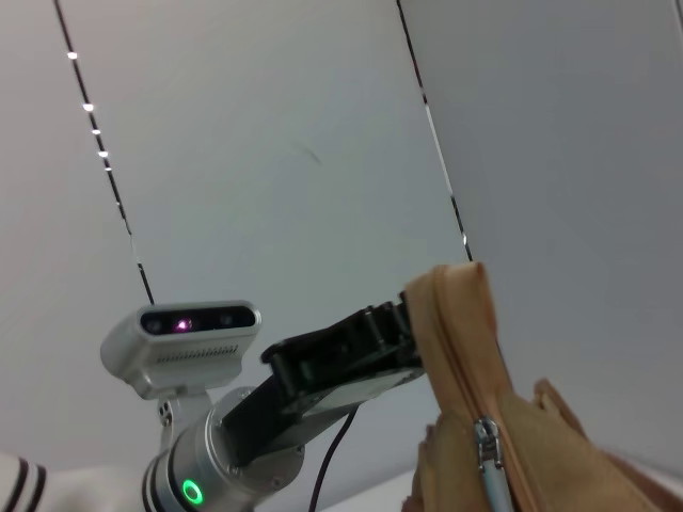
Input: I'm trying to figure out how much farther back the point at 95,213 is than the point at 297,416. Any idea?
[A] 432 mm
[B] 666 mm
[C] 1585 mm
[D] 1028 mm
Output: A
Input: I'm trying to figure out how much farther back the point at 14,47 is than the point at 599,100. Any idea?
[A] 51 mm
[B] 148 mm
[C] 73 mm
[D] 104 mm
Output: D
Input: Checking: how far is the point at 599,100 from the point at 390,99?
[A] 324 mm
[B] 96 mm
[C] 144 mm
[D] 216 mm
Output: A
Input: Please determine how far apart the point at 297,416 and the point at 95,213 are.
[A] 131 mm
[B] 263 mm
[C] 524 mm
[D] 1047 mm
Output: C
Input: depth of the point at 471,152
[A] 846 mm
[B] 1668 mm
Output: A
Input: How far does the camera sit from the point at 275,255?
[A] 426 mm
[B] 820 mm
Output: B
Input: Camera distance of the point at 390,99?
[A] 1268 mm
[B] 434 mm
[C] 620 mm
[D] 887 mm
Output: D
